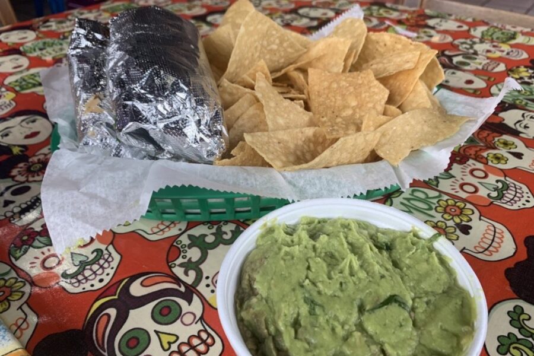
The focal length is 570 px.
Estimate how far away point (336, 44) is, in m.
0.501
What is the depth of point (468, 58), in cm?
63.5
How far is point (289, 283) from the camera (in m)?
0.320
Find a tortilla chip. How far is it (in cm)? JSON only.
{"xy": [415, 132], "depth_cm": 44.5}
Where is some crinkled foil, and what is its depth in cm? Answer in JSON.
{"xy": [145, 88], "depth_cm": 40.9}
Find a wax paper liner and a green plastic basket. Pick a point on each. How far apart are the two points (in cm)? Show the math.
Wax paper liner: at (133, 183), depth ≈ 39.2 cm
Green plastic basket: at (212, 201), depth ≈ 40.0 cm
Gap across the image ≈ 5.5 cm
Depth gap = 40.0 - 39.2 = 0.8 cm
Total distance = √(gap across the image² + depth gap²) = √(5.5² + 0.8²) = 5.6 cm
